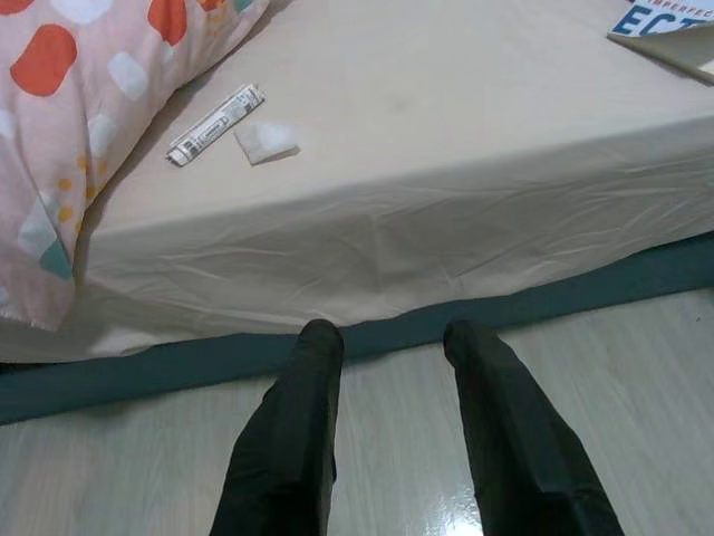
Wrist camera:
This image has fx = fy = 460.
d(the tube located at x=214, y=124, the point at x=452, y=248) ... 32.5 cm
estimated depth of the point at x=137, y=506 ... 74.0 cm
the tube located at x=214, y=124 distance from viewpoint ... 54.4 cm
distance between the point at x=169, y=39 and the point at x=121, y=446 ... 67.6 cm
